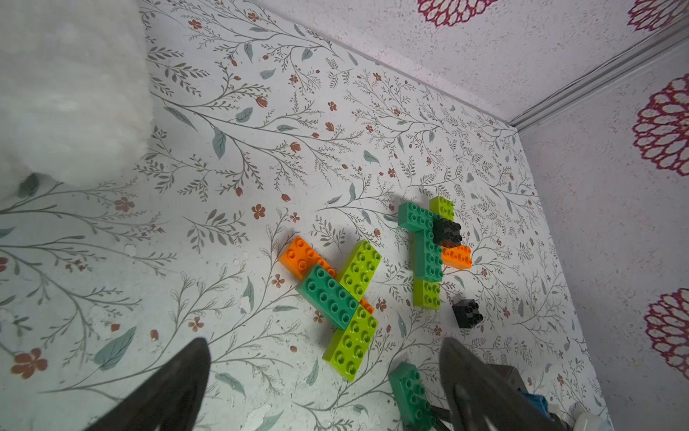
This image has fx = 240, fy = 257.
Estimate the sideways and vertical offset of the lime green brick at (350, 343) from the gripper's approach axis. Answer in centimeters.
2.4cm right, then 14.0cm down
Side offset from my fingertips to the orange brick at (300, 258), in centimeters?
3.2cm left
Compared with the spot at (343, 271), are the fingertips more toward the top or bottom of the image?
bottom
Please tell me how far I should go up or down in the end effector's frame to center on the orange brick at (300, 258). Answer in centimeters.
7.9cm down
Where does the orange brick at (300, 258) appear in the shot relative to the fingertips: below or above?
above
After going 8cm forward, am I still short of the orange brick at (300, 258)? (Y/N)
Y
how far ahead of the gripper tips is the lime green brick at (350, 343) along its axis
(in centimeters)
10.6cm
